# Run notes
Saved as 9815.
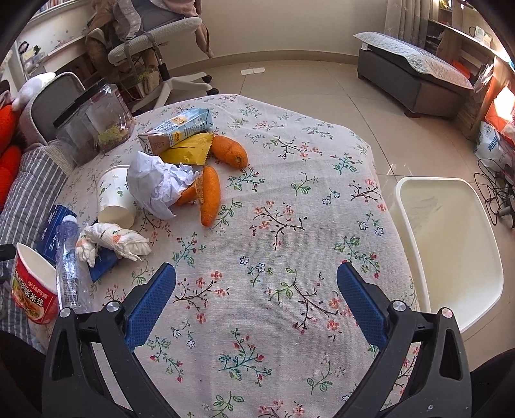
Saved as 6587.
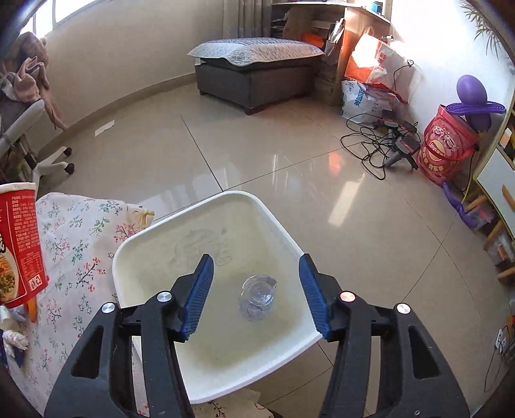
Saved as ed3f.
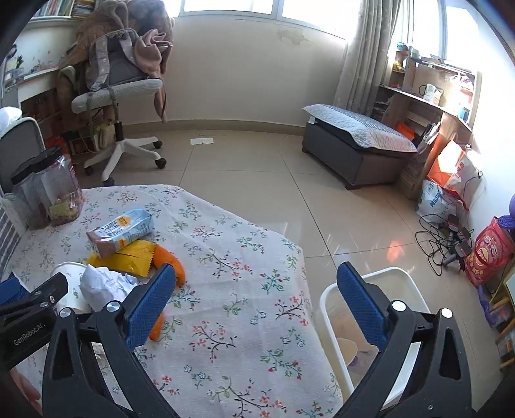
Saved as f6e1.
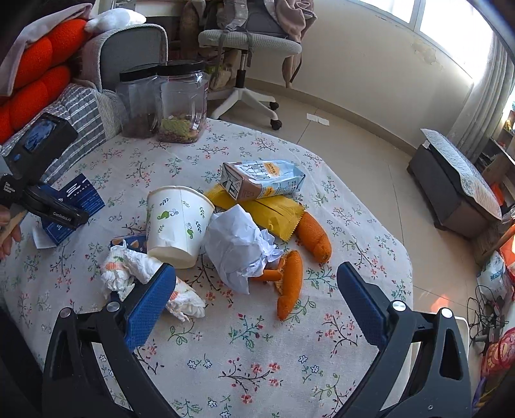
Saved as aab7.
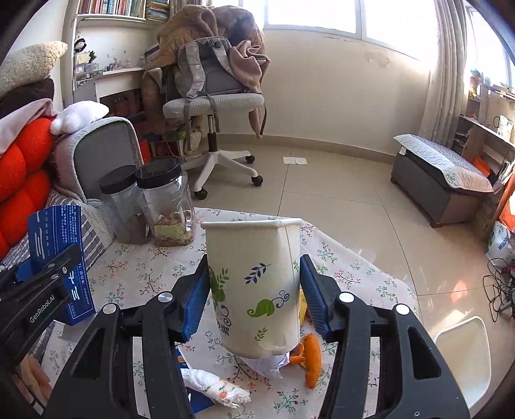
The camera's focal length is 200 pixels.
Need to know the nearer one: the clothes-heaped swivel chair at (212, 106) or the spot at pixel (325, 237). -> spot at pixel (325, 237)
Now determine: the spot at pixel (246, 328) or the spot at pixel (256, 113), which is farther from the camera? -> spot at pixel (256, 113)
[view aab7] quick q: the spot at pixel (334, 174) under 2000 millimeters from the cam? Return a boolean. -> true
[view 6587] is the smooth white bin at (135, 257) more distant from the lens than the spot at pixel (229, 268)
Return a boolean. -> false
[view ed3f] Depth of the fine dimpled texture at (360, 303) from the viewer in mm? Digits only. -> 78
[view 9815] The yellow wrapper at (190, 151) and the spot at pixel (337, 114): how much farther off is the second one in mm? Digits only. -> 492
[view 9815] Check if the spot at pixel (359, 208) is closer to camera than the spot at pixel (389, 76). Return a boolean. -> true
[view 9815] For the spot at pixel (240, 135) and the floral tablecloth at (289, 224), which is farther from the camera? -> spot at pixel (240, 135)
